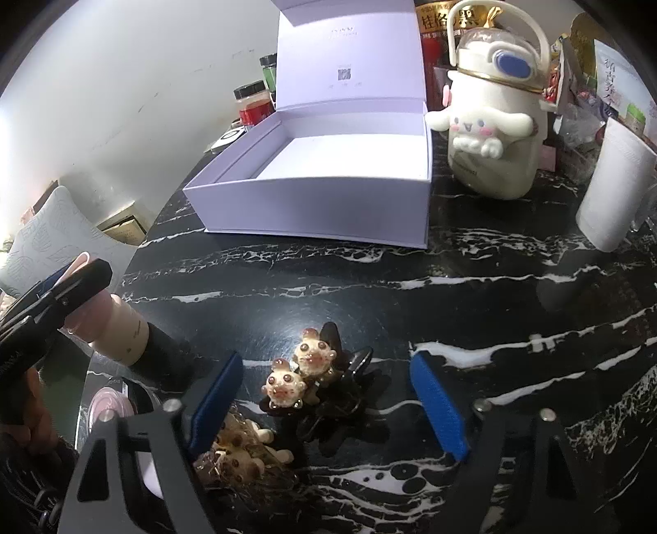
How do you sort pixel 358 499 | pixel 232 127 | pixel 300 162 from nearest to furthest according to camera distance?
1. pixel 358 499
2. pixel 300 162
3. pixel 232 127

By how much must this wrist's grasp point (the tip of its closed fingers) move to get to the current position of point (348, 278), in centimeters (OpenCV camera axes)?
(1.5, -4.1, 5.1)

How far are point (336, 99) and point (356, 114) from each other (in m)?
0.036

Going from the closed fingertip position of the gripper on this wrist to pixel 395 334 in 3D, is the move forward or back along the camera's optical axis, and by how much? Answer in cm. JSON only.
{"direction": "forward", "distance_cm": 1.9}

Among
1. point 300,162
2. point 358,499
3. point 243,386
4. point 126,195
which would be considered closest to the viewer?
point 358,499

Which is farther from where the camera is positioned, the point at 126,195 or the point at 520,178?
the point at 126,195

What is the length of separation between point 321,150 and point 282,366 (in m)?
0.298

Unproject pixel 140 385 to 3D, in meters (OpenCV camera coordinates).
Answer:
(-0.137, 0.075, 0.137)

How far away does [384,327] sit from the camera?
0.152 m

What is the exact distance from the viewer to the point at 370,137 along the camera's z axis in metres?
0.310

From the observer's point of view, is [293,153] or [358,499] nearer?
[358,499]

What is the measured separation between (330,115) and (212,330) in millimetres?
324

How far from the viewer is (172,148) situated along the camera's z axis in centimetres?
53.7

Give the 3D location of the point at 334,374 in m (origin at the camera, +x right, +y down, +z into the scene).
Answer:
(0.004, 0.040, 0.107)

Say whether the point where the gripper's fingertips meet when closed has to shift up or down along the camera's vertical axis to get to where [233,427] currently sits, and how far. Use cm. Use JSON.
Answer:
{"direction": "down", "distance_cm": 3.0}

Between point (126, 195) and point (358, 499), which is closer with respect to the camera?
point (358, 499)

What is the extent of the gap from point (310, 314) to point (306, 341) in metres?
0.056

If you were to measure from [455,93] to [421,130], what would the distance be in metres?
0.148

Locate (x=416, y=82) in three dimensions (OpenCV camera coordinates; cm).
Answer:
(12.0, -26.9, 24.0)

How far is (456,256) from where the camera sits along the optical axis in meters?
0.171

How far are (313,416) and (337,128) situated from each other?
1.199 feet

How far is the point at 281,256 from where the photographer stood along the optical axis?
0.207 meters

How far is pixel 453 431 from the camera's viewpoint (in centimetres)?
6.3

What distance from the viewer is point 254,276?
0.655ft

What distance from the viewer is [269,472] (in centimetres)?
9.1

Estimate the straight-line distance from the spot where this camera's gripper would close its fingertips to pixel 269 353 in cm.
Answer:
4.8

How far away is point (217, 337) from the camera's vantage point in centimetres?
17.2
